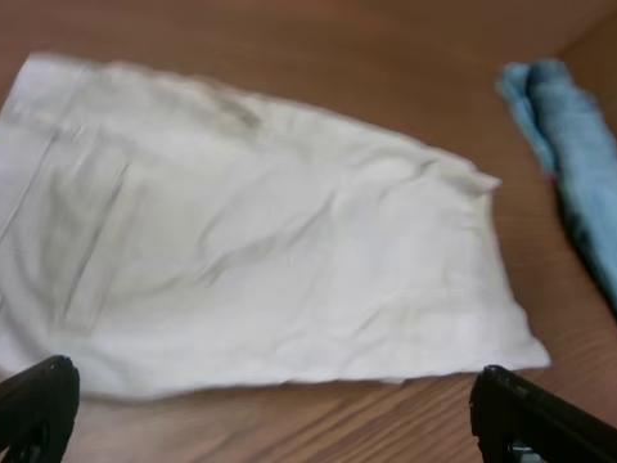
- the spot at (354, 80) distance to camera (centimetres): 55.4
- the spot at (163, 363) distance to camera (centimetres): 27.0
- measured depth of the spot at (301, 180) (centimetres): 38.8
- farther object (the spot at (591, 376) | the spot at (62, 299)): spot at (591, 376)
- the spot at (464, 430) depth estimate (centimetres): 40.5
